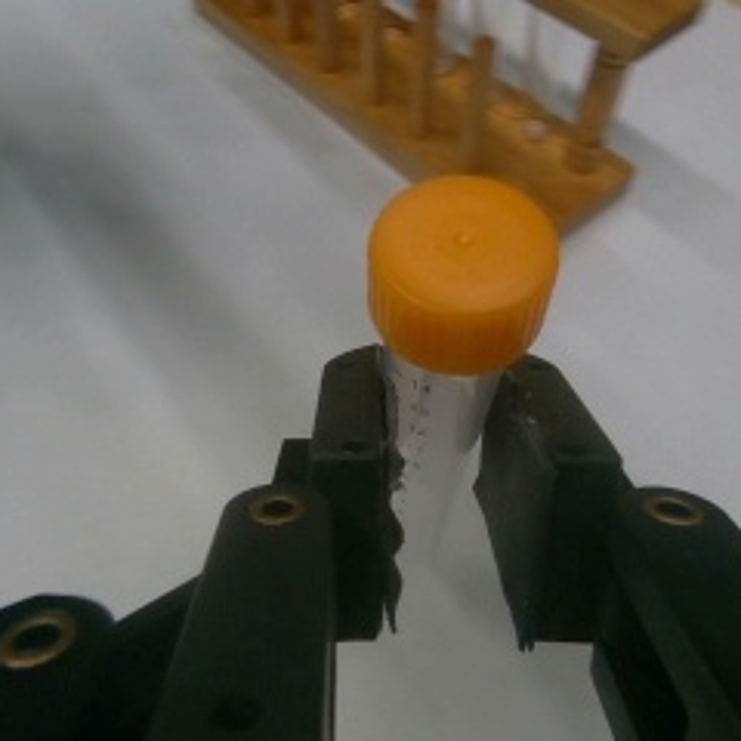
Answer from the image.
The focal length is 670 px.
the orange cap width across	0.016m
